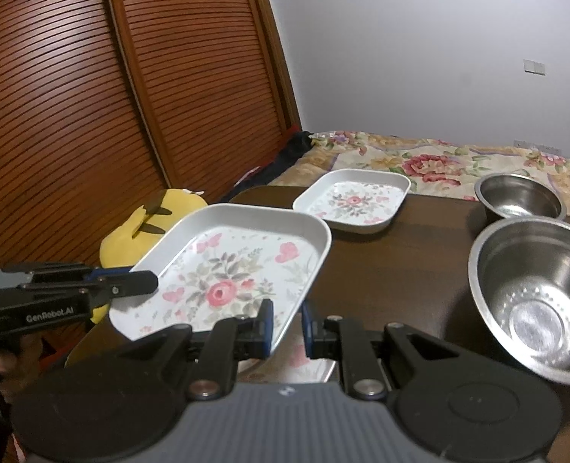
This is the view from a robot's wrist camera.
Prompt: Which is the far one, pixel 133,85 or pixel 305,96?
Response: pixel 305,96

Prompt: Between pixel 406,150 and pixel 380,84, how far is it?
Response: 37.6 inches

Prompt: Please determine how far apart the smaller floral tray @ 353,199 and pixel 192,272 are.
Response: 11.1 inches

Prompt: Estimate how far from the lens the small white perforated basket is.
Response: not in frame

